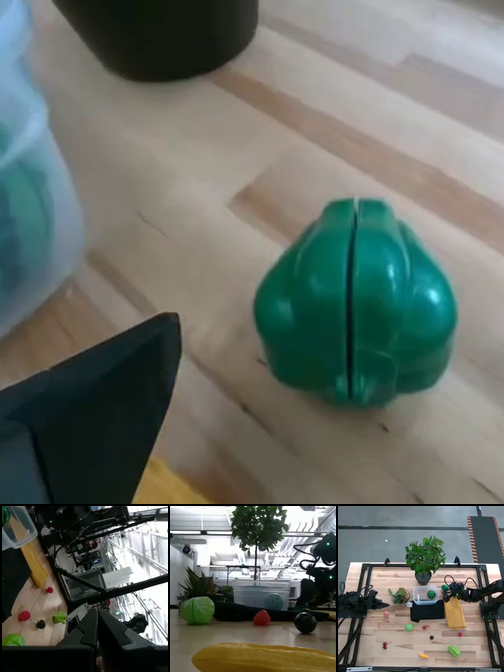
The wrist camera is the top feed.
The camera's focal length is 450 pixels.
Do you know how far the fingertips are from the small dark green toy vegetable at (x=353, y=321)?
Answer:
0.015 m
